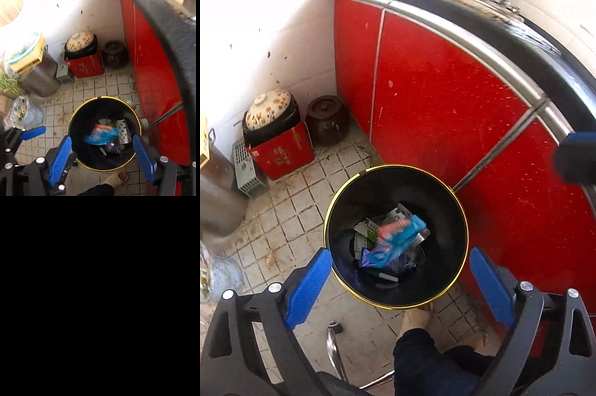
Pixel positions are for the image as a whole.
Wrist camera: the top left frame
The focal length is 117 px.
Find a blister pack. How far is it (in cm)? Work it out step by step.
Pixel: (124, 132)
Opposite edges: (121, 119), (125, 143)
Apparent span = √((125 − 121)² + (143 − 119)²) = 24 px
Actual span ≈ 12.0 cm
Distance from the camera = focal length × actual span / apparent span = 117 × 12.0 / 24 = 58.5 cm
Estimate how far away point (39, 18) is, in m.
0.584
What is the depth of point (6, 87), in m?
0.668
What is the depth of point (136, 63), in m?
0.627
